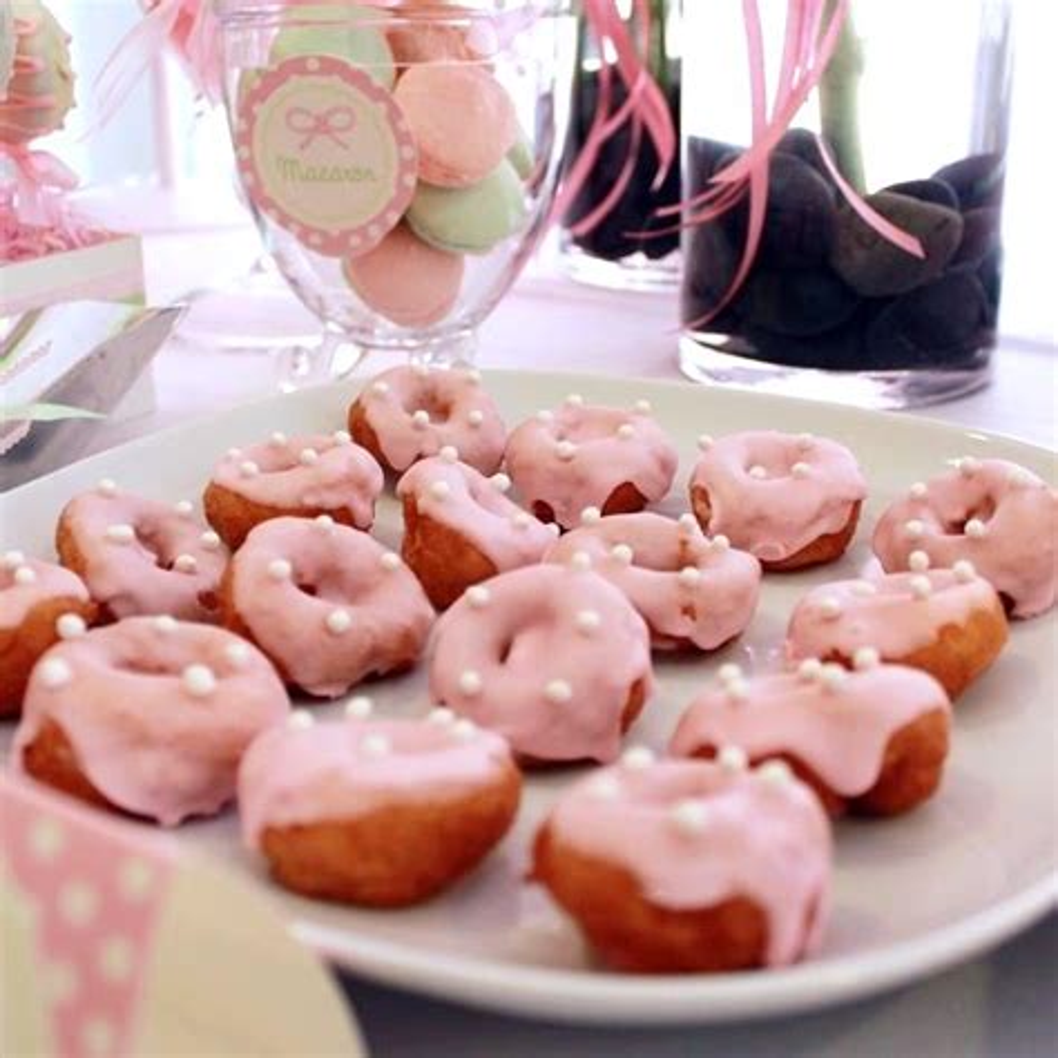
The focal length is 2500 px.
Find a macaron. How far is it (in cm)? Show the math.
Location: (456, 121)
Opposite edges: (429, 65), (483, 177)
Size in pixels = sqrt((483 - 429)^2 + (177 - 65)^2) = 124 px
True size ≈ 4.3 cm
Distance from the camera = focal length * true size / size in pixels = 2500 * 4.3 / 124 = 86.7 cm
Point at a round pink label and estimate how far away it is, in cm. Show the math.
Location: (324, 155)
Opposite edges: (275, 68), (376, 244)
Size in pixels = sqrt((376 - 275)^2 + (244 - 68)^2) = 203 px
True size ≈ 7.0 cm
Distance from the camera = focal length * true size / size in pixels = 2500 * 7.0 / 203 = 86.2 cm
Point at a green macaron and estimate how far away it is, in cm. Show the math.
Location: (469, 213)
Opposite edges: (411, 226), (523, 199)
Size in pixels = sqrt((523 - 411)^2 + (226 - 199)^2) = 115 px
True size ≈ 4.1 cm
Distance from the camera = focal length * true size / size in pixels = 2500 * 4.1 / 115 = 89.1 cm
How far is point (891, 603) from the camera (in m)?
0.673
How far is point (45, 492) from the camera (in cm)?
76.7
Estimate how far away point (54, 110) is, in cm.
88.7
